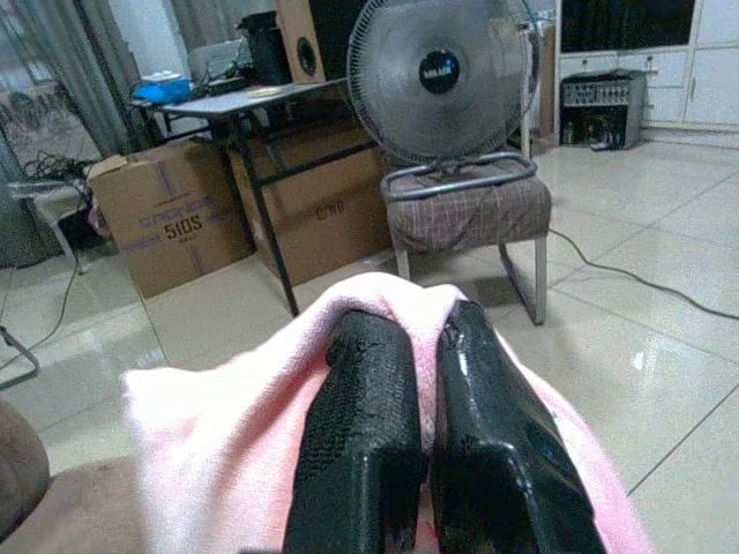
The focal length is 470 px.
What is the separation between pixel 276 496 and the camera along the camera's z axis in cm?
8.9

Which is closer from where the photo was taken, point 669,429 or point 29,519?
point 29,519

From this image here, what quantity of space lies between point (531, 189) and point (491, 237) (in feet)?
0.48

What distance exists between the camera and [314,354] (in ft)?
0.31

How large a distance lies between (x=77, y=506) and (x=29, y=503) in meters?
0.08

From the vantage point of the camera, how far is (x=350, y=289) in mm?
92

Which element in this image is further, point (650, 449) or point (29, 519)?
point (650, 449)

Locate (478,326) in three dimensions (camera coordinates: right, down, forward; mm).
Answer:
(18, 8, 78)

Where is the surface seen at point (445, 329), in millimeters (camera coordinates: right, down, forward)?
(12, 8, 79)

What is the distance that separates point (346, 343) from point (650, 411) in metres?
1.16

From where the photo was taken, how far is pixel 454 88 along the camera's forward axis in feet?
3.63

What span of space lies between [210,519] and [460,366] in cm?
5.8

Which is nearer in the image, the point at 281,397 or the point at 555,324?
the point at 281,397

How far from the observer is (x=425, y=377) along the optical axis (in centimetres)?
7.5

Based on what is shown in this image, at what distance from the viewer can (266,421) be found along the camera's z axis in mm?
95

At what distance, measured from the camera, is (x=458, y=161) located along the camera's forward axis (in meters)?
1.37

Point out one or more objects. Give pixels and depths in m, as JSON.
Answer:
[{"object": "fan", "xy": [443, 74], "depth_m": 1.096}]

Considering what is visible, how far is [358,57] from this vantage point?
114.5 centimetres
